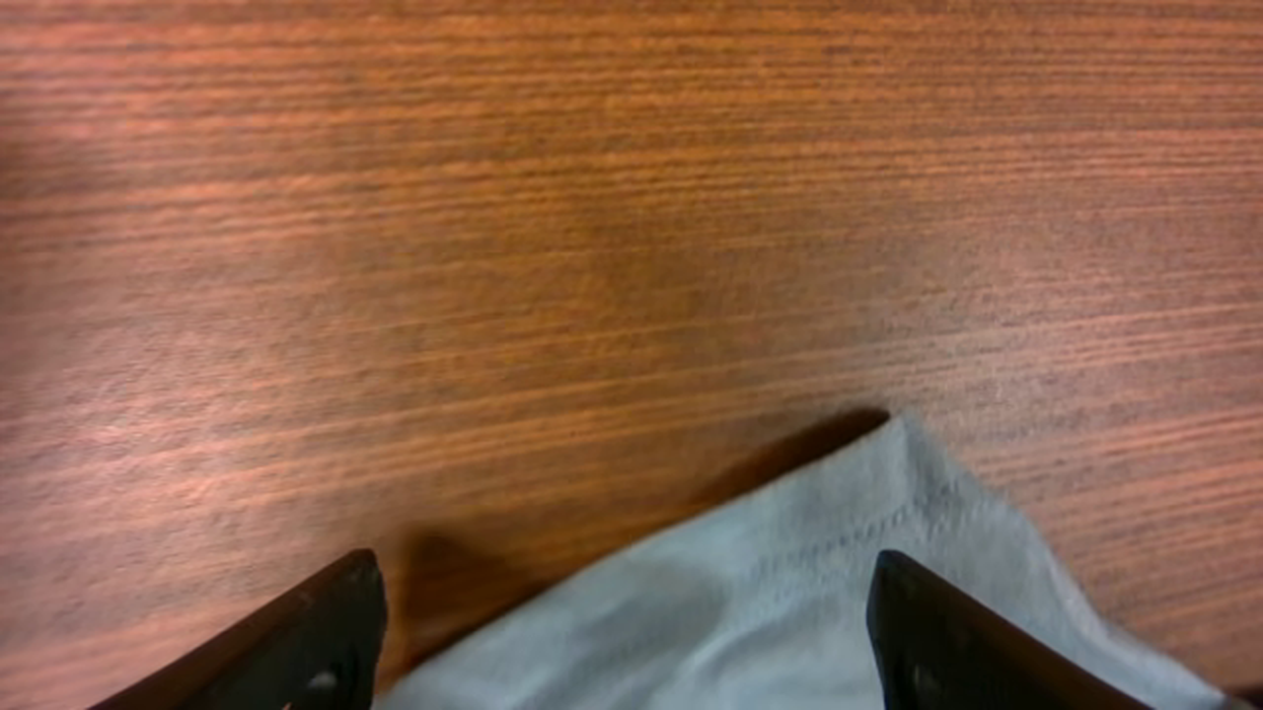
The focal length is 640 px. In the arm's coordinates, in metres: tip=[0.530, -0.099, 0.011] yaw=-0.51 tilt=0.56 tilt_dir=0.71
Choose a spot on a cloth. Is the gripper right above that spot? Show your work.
Cloth: pixel (713, 620)
Spot straight below the gripper: (602, 550)
Gap right in the picture: about 0.022 m
Gap up in the picture: about -0.014 m
Picture right, in the arm's axes = (cos(yaw), sin(yaw)) = (cos(-0.51), sin(-0.51)) = (0.873, -0.488)
Picture up, in the arm's axes = (-sin(yaw), cos(yaw)) = (0.488, 0.873)
Move = gap right * picture right + gap up * picture up = 0.022 * (0.873, -0.488) + (-0.014) * (0.488, 0.873) = (0.012, -0.023) m
Target = tip + move = (0.530, -0.099) + (0.012, -0.023) = (0.542, -0.122) m
Distance to move = sqrt(0.012^2 + (-0.023)^2) = 0.026 m
Lined up (within 0.02 m)? 0.026 >= 0.02, so no
